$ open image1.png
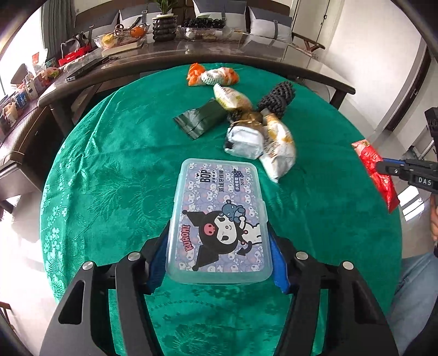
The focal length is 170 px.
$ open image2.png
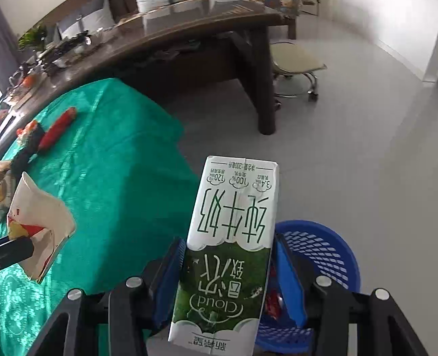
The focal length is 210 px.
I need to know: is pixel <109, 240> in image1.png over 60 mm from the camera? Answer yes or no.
yes

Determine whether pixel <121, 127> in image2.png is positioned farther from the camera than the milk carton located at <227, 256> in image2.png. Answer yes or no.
yes

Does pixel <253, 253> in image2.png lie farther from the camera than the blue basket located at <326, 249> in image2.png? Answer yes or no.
no

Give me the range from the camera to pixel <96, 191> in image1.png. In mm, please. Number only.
156

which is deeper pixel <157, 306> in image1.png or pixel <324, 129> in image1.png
pixel <324, 129> in image1.png

